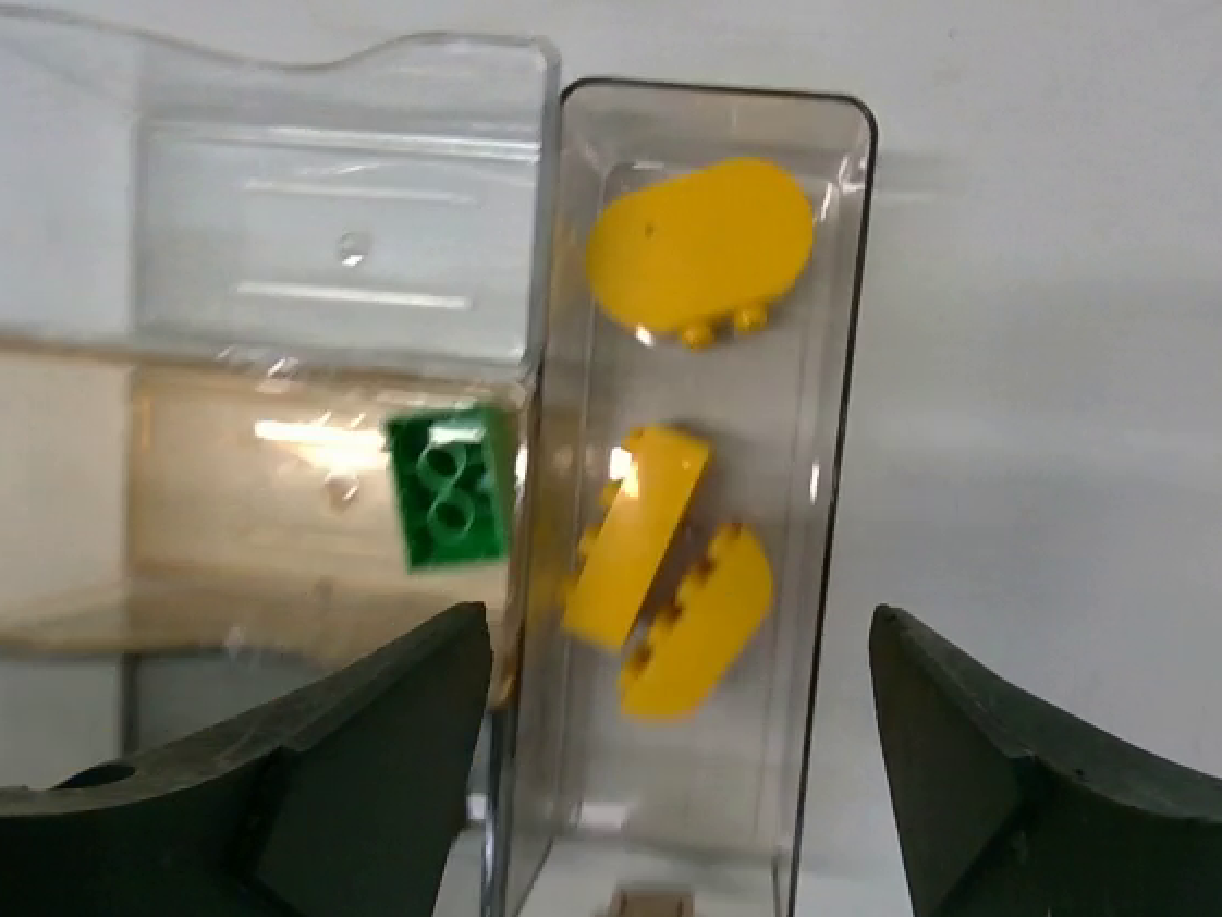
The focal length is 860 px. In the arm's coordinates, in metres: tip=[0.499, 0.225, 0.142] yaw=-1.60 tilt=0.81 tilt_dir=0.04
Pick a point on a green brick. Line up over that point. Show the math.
Green brick: at (454, 491)
Where the gripper would land: (717, 563)
Error right in the picture ~ -0.079 m
Error up in the picture ~ 0.020 m
Picture right, in the arm's axes = (cos(yaw), sin(yaw)) = (cos(-1.60), sin(-1.60)) = (-0.029, -1.000)
Picture up, in the arm's axes = (-sin(yaw), cos(yaw)) = (1.000, -0.029)
Move = error right * picture right + error up * picture up = -0.079 * (-0.029, -1.000) + 0.020 * (1.000, -0.029) = (0.022, 0.078) m
Goal = tip + move = (0.499, 0.225) + (0.022, 0.078) = (0.521, 0.303) m
Length of the move = sqrt(0.022**2 + 0.078**2) = 0.081 m
Lined up before moving (within 0.02 m)? 0.081 >= 0.02, so no
